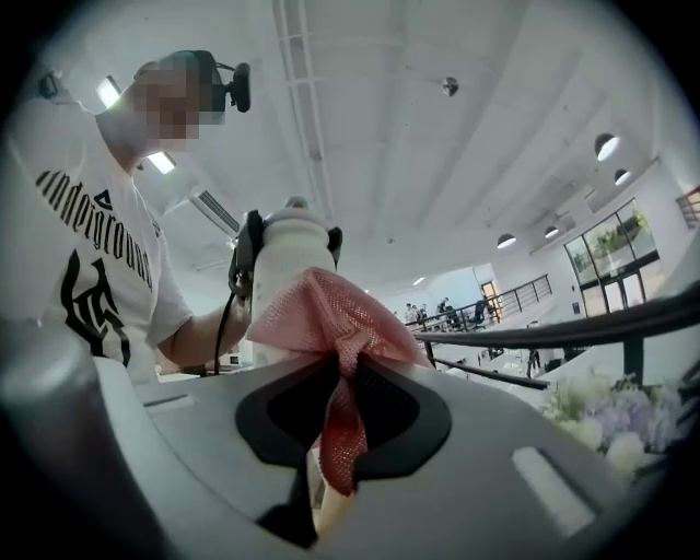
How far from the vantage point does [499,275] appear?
4559mm

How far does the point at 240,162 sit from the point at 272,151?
1.637 ft

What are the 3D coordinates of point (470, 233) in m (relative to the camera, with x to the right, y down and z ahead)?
(3.909, -1.326, 4.615)

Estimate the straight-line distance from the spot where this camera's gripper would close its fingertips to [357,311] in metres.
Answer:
0.03

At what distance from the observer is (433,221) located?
436.4 centimetres

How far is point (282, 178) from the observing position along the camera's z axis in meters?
2.27

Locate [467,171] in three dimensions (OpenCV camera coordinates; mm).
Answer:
(2509, -2217, 2771)

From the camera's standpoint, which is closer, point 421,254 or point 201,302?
point 201,302

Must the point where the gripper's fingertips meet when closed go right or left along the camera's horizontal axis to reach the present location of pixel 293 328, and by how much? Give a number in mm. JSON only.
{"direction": "left", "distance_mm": 32}

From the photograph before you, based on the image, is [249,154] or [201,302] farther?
[201,302]

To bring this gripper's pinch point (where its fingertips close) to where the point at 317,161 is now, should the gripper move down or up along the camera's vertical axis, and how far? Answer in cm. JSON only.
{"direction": "up", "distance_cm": 168.2}

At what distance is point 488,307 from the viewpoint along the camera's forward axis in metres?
4.58

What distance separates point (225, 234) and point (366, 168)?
8.435ft

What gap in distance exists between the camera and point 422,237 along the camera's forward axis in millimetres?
4695

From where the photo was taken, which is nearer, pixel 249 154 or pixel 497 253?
pixel 249 154

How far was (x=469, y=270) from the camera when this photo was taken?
17.109ft

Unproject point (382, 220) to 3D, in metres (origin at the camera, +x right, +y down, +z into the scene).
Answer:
(0.800, -1.370, 4.049)

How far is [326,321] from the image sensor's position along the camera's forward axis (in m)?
0.10

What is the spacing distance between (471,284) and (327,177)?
5.68m

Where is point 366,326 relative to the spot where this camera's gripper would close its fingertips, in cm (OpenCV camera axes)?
(1.8, -1.8, 0.2)

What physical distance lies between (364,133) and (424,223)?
319.0 cm

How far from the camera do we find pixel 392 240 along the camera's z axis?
389.2 centimetres

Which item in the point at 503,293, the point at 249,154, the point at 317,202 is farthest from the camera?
the point at 503,293

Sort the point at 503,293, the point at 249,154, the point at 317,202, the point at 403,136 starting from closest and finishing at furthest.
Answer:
the point at 249,154
the point at 403,136
the point at 317,202
the point at 503,293

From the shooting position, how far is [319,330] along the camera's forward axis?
10.6 cm

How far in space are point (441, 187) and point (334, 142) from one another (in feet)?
8.41

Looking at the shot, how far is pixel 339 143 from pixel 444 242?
412.5cm
